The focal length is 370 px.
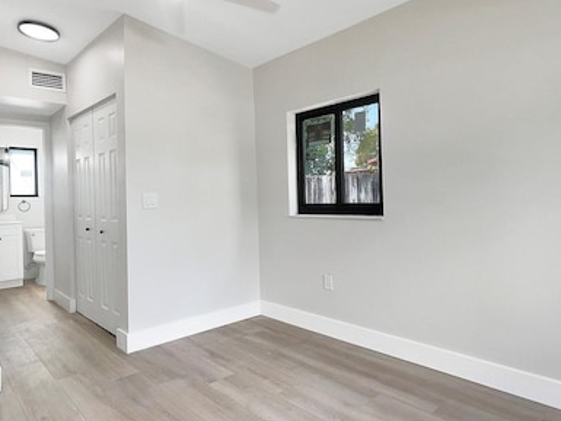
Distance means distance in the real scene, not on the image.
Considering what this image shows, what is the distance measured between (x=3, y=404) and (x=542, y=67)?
11.5 feet

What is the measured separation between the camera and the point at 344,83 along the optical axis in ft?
9.80

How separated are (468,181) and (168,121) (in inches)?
86.9

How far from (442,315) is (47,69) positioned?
4.01 meters

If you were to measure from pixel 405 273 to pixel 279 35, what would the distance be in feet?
6.84

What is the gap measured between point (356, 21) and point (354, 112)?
0.68 meters

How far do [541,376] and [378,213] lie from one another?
4.27ft

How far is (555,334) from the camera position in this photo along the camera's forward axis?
219 centimetres

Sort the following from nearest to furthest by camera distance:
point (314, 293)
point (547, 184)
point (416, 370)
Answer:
1. point (547, 184)
2. point (416, 370)
3. point (314, 293)

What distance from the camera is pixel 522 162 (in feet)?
7.33

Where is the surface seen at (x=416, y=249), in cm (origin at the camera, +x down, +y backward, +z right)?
(26, -267, 89)

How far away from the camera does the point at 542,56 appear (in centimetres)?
215

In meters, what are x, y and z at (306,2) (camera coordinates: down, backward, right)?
(-1.46, -2.60, 0.16)

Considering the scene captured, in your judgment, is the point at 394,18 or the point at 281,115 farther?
the point at 281,115

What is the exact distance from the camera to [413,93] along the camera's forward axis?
2627mm

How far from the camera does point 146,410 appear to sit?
200 centimetres

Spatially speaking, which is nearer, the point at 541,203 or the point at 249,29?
the point at 541,203

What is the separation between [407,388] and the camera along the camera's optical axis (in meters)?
2.36

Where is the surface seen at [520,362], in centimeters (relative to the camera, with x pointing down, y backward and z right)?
(84, -231, 132)

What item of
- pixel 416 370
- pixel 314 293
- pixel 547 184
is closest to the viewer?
pixel 547 184

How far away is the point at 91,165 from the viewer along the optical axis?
329cm

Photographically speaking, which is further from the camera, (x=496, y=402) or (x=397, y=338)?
(x=397, y=338)

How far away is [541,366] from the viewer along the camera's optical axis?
2.25m
